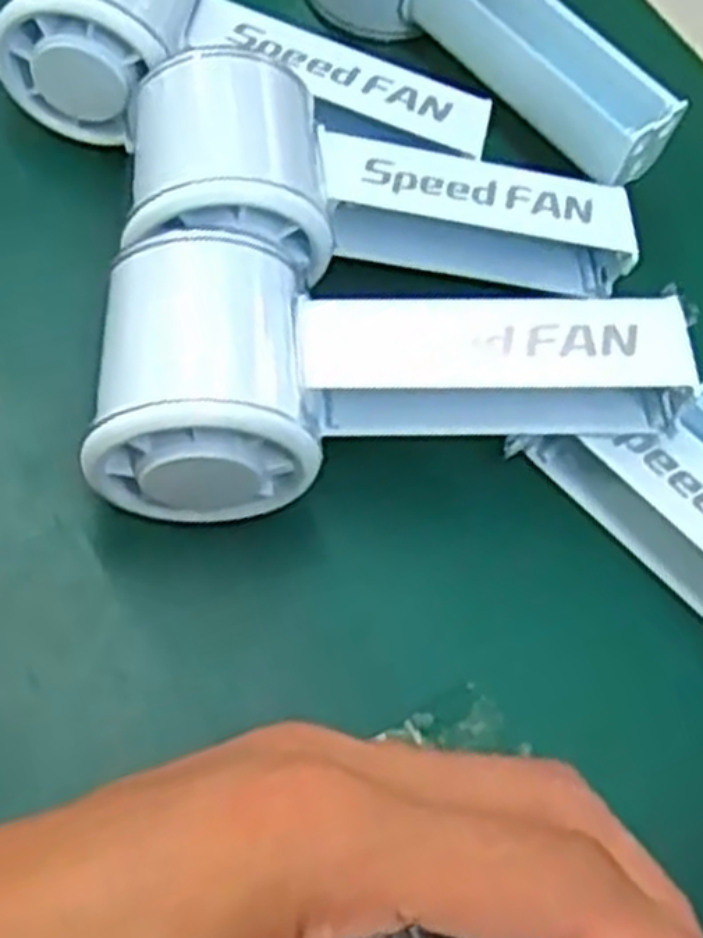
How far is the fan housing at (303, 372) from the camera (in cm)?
29.2
